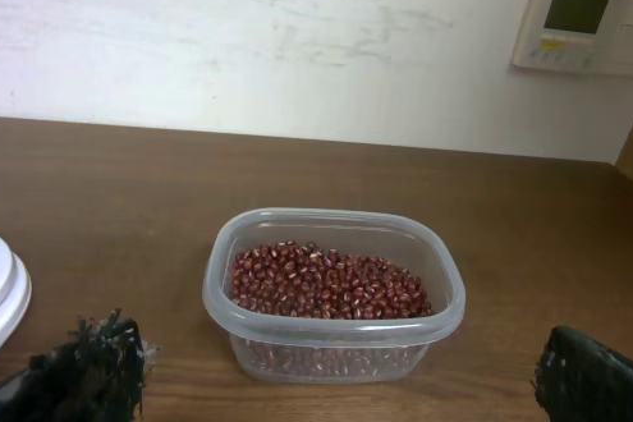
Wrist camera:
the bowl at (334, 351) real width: 15.5 centimeters
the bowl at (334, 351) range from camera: 24.3 centimeters
